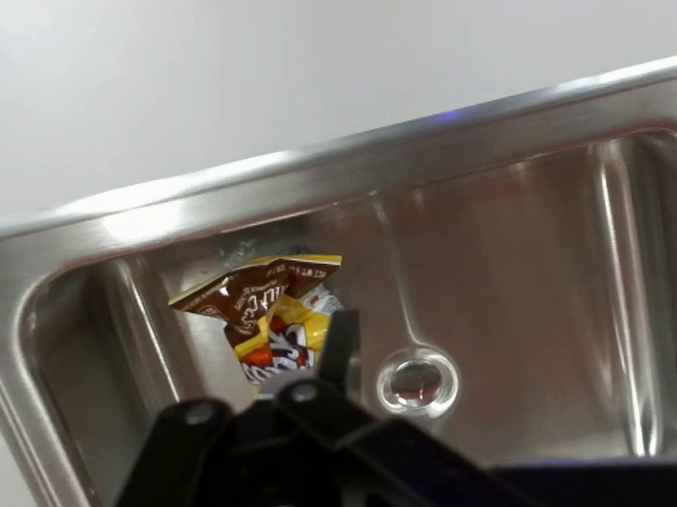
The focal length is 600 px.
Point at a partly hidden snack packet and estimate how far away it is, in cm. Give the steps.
Pixel: (269, 296)
Edges: (249, 261), (283, 370)
Apparent size = √((283 − 249)² + (370 − 261)²) = 114 px
Physical size ≈ 7.9 cm
Distance from the camera = focal length × physical size / apparent size = 600 × 7.9 / 114 = 41.6 cm
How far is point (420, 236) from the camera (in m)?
0.457
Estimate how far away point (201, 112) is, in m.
0.316
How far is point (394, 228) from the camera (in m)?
0.454
